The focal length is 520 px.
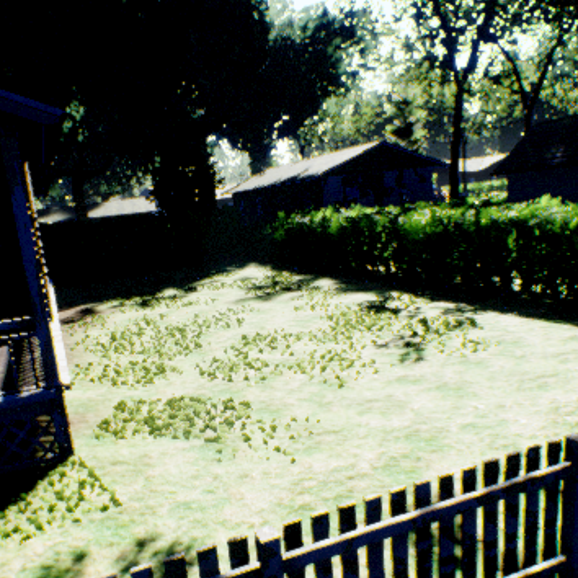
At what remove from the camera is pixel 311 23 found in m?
39.9

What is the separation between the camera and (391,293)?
17.1 metres

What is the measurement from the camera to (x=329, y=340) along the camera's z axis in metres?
12.0

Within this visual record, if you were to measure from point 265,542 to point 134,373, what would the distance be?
315 inches

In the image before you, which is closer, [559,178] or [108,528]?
[108,528]

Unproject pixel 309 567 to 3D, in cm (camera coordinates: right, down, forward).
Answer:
(17, 252, 458)

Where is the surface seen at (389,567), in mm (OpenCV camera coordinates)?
(861, 2461, 4564)

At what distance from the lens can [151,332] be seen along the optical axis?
14232mm

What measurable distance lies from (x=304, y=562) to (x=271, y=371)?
22.2 feet

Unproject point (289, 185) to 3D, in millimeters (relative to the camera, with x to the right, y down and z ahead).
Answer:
(-244, -8710, 46072)

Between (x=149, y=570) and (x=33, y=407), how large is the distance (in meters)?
4.72

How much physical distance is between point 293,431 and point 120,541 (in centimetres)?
302

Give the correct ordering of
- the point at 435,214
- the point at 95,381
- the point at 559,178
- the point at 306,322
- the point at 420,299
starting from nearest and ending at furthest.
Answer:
the point at 95,381 < the point at 306,322 < the point at 420,299 < the point at 435,214 < the point at 559,178

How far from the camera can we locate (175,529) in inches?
204

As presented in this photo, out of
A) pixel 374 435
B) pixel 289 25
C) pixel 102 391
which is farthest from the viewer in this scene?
pixel 289 25

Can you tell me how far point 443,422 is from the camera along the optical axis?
747 centimetres

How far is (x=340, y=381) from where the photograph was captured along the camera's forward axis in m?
9.03

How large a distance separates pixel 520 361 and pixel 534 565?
6.10m

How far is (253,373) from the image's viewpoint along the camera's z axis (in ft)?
33.1

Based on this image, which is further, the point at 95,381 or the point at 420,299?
the point at 420,299

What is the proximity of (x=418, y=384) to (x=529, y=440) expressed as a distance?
231 cm

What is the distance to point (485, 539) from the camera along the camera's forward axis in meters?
3.89

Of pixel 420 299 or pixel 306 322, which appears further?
pixel 420 299
